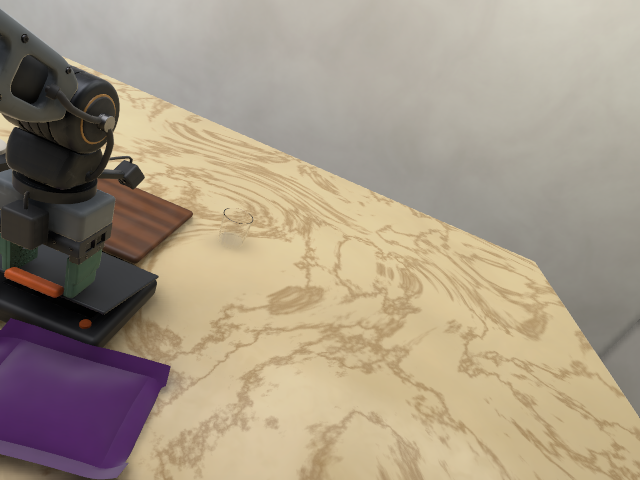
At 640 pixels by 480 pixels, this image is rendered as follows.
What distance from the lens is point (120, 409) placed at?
0.41m

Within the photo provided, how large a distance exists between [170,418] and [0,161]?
0.55 m

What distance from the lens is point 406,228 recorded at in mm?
1167

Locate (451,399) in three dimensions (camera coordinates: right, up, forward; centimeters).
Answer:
(20.6, -25.0, 62.5)

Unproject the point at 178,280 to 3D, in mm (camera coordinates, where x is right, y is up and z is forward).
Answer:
(-220, -63, 620)

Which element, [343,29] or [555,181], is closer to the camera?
[343,29]

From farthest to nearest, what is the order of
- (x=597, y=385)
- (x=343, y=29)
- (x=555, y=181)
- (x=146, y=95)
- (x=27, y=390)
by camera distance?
1. (x=555, y=181)
2. (x=343, y=29)
3. (x=146, y=95)
4. (x=597, y=385)
5. (x=27, y=390)

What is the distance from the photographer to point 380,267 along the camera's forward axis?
0.90m

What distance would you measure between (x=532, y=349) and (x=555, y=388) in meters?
0.10

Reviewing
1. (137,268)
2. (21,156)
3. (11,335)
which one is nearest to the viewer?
(21,156)

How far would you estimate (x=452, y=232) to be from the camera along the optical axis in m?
1.29

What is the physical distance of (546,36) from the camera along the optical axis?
150.2 cm

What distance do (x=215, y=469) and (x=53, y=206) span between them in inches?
11.93

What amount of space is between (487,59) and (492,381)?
4.382 ft

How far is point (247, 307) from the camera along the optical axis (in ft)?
2.06

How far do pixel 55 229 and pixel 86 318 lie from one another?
0.13 m

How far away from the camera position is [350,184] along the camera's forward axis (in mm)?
1311

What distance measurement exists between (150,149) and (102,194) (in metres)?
0.61

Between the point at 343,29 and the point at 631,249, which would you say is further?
the point at 631,249

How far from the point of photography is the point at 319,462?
45.5 cm

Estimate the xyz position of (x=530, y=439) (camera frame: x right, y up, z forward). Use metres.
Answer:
(0.325, -0.308, 0.616)

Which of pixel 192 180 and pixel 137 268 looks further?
pixel 192 180

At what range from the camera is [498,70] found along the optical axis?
1575 millimetres
